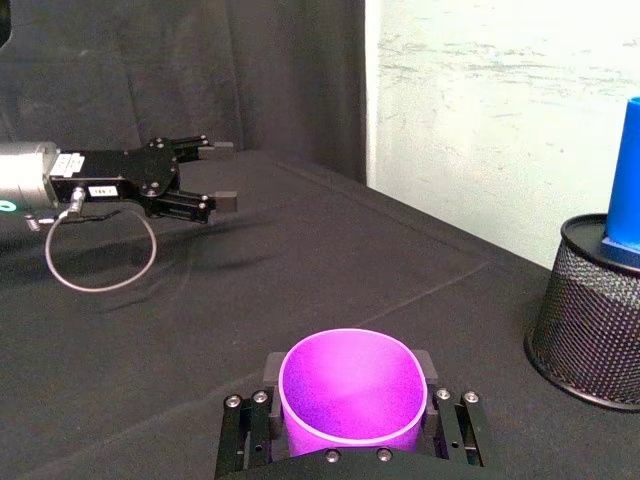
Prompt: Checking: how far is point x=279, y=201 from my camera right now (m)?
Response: Around 0.583 m

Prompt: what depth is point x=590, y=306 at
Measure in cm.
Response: Around 23.4 cm

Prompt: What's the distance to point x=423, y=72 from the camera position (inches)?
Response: Around 32.7 in

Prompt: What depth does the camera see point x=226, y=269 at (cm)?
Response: Around 41.4 cm

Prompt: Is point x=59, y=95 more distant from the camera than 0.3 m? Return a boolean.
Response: True

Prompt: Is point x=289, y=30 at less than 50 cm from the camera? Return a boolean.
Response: False

